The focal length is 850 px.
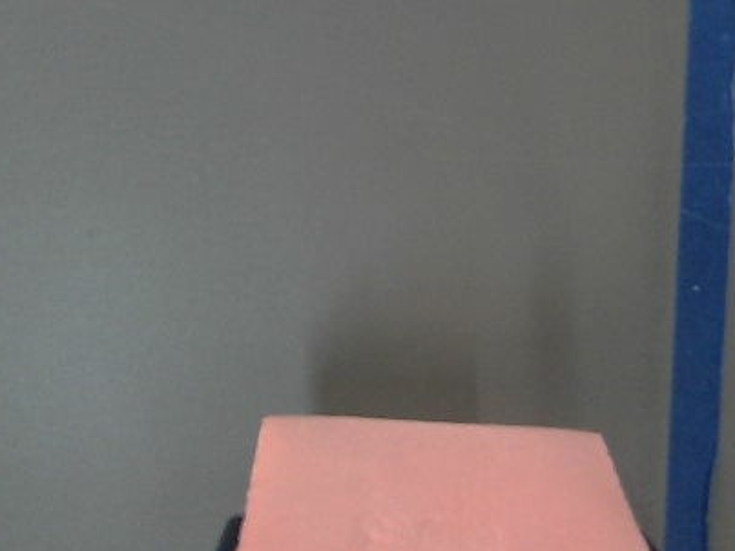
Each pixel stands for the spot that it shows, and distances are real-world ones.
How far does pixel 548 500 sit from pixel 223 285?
80 mm

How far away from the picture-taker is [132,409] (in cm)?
18.6

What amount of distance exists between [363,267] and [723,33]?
0.084 metres

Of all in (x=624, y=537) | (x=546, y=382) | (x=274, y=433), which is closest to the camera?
(x=624, y=537)

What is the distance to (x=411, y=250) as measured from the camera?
0.175m

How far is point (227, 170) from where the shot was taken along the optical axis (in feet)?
0.576

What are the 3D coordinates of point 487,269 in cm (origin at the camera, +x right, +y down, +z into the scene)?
(2.5, -0.1, 17.4)

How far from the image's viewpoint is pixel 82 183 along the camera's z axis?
0.587 ft

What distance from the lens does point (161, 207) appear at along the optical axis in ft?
0.584

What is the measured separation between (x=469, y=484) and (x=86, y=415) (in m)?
0.091

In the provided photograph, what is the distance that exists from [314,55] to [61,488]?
0.110 metres

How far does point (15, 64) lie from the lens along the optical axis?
17.6cm

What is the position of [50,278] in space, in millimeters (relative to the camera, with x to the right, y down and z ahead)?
(-69, 1, 183)

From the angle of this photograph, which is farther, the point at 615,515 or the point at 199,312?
the point at 199,312

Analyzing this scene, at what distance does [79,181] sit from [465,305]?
86 mm

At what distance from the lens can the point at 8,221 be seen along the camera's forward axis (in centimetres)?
18.2

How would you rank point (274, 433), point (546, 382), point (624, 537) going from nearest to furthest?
point (624, 537) < point (274, 433) < point (546, 382)

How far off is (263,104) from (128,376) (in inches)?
2.59

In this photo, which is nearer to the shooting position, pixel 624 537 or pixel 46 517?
pixel 624 537

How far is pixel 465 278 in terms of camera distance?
17.4 cm

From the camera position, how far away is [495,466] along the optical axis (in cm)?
15.1

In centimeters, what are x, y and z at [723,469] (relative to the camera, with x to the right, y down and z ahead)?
(7.3, 4.0, 17.6)

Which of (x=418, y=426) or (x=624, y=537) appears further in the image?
(x=418, y=426)
